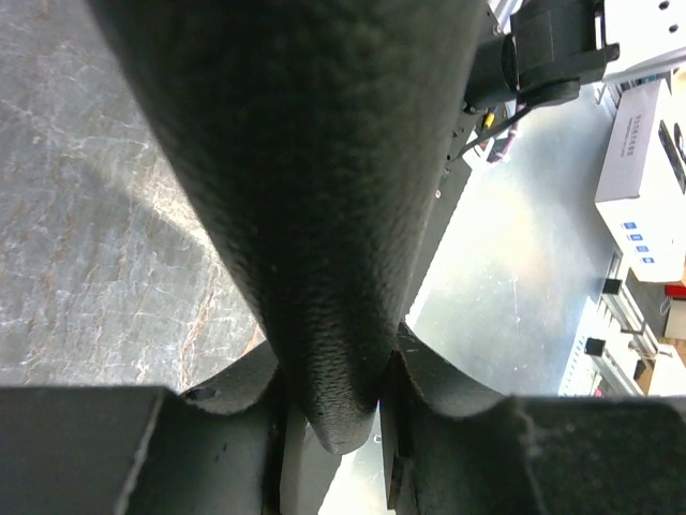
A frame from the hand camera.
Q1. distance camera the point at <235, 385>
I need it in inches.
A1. 3.1 in.

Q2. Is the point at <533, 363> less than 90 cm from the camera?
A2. Yes.

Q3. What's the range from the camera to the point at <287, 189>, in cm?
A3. 4.1 cm.

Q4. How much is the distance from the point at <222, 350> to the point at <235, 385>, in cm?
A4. 23.9 cm.

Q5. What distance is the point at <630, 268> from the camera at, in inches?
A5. 30.0 in.

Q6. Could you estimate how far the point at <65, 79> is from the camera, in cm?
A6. 23.8 cm.

